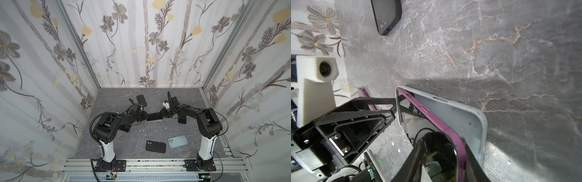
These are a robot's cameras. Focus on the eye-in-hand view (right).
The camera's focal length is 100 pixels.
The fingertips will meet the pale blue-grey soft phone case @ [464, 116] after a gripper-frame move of 2.6 centimeters right, 1.4 centimeters up and 2.1 centimeters forward.
